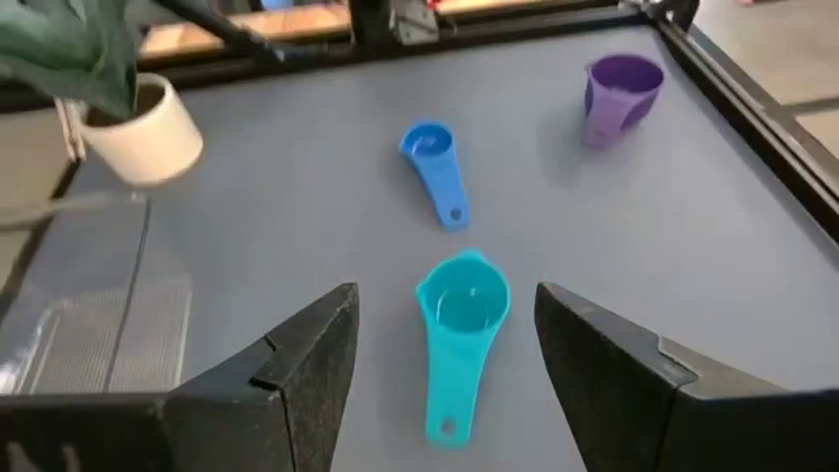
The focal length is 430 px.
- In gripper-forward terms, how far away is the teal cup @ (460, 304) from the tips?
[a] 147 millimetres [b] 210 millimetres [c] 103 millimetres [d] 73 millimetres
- b
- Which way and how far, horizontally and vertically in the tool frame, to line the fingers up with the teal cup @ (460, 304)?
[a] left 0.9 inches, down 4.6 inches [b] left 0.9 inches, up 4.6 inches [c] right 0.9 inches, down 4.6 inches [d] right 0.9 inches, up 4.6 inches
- c
